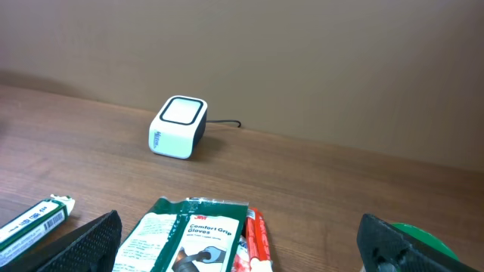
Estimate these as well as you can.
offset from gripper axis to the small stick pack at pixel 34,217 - Left 0.235 metres, down 0.130 metres.
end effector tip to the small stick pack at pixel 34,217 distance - 0.302 metres.
